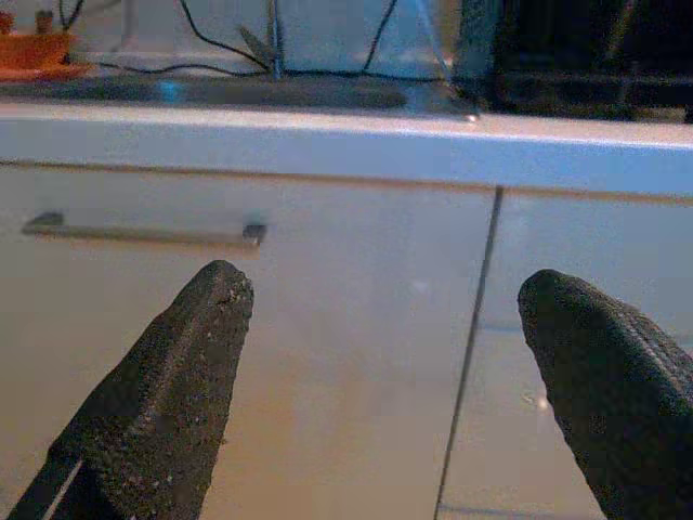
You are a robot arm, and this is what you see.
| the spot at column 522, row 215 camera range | 34.7 cm |
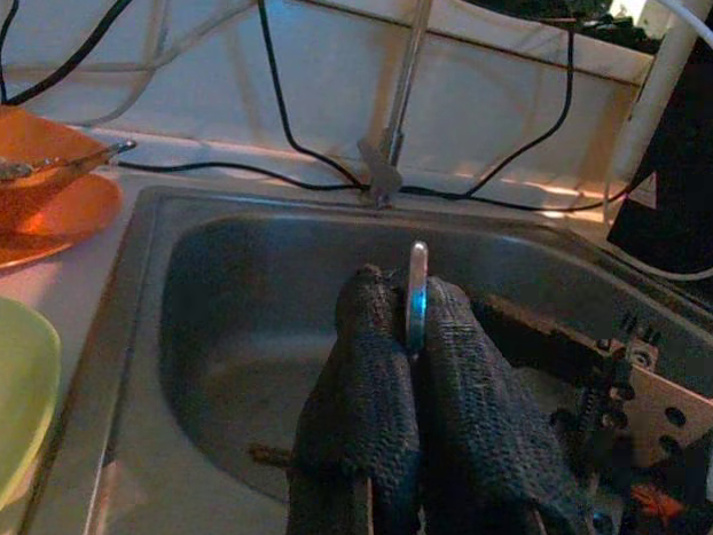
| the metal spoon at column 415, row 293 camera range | 7.9 cm |
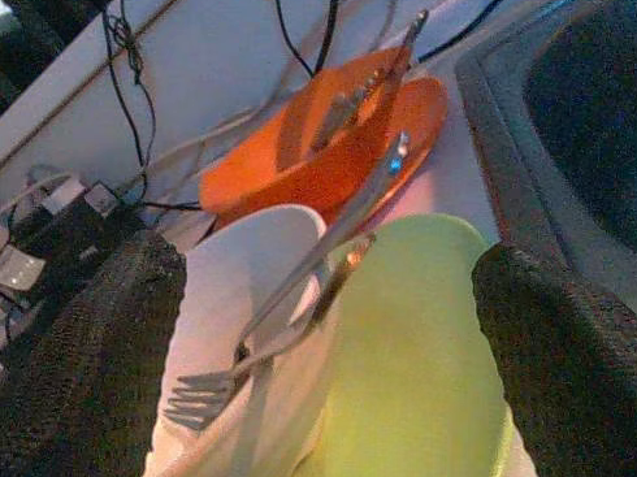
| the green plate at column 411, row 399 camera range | 19.1 cm |
